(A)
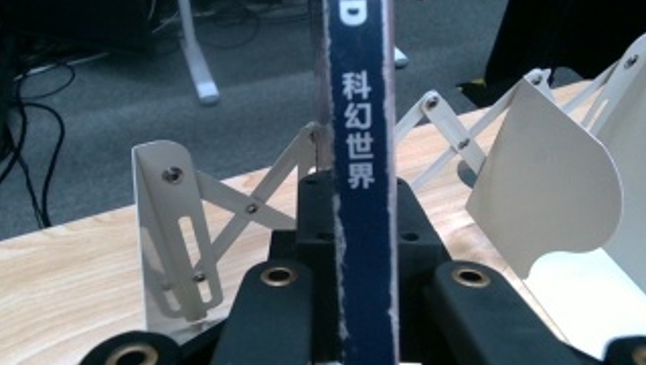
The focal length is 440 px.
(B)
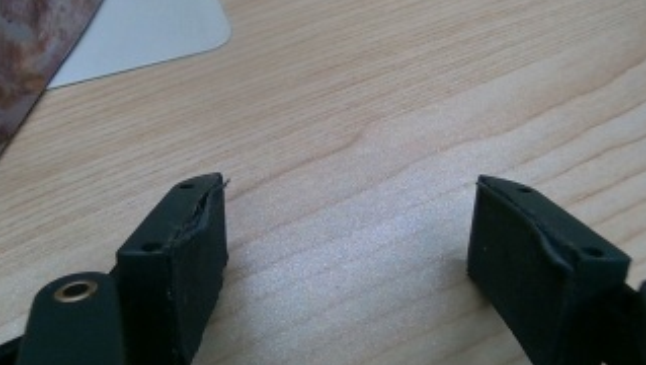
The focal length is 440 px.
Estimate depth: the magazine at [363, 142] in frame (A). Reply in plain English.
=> Around 0.056 m.
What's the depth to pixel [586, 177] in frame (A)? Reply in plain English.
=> 0.255 m from the camera.
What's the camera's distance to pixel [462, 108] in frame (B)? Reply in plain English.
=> Close to 0.138 m.
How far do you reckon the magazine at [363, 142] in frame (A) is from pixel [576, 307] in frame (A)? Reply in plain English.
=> Close to 0.355 m.
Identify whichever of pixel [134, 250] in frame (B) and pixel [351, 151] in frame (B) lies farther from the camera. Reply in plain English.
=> The farther one is pixel [351, 151] in frame (B).
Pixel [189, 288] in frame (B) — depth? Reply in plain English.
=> About 0.071 m from the camera.
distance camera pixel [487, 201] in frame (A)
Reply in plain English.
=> Depth: 0.347 m.
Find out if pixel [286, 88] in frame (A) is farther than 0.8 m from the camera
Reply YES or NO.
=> YES
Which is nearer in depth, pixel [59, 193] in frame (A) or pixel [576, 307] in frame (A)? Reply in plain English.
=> I'd say pixel [576, 307] in frame (A).
